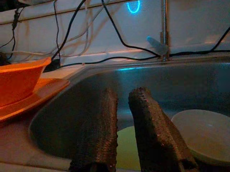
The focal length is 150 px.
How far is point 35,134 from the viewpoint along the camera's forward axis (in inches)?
7.76

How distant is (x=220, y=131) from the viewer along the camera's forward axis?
333 mm

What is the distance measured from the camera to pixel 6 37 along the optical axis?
2.010 ft

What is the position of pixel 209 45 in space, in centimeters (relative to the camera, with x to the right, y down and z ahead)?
(30.3, -12.4, 46.1)

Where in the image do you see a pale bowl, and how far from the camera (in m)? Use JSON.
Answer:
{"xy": [201, 130], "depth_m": 0.344}

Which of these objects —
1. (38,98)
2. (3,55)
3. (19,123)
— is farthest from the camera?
(3,55)

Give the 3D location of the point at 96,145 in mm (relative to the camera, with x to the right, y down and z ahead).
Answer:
(-7, 24, 57)

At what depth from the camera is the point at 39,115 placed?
22.7 cm

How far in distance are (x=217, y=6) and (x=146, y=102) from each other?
501mm

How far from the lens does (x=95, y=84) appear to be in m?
0.431

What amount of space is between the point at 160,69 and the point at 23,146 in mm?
379

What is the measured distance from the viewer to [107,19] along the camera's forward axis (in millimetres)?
495

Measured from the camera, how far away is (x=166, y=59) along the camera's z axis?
449mm

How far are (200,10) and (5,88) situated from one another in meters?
0.525

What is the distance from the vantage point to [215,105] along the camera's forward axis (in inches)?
16.03

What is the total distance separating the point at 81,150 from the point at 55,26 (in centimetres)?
57.7

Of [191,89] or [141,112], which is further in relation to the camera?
[191,89]

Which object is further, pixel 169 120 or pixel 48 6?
pixel 48 6
